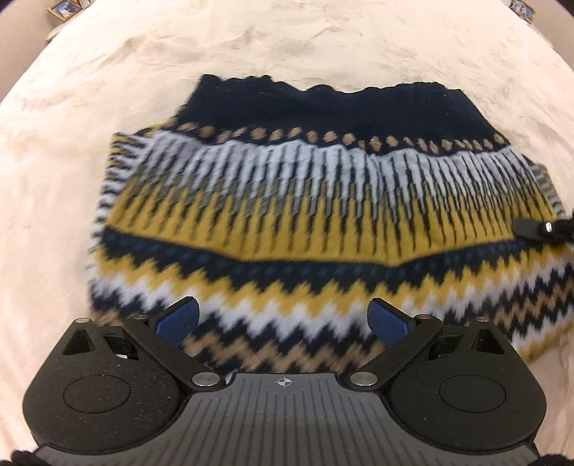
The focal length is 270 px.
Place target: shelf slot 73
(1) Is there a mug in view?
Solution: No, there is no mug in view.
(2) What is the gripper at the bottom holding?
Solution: Nothing clearly in its grasp
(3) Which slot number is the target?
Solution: Slot 73
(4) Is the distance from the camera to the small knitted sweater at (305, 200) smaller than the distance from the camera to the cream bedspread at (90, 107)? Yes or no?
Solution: Yes
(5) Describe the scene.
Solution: A folded knitted garment with navy, mustard, brown and pale grey patterns lies on a cream fabric surface. A black gripper with two rounded parts is at the bottom of the view. Part of another dark gripper-like tool reaches in at the right edge.
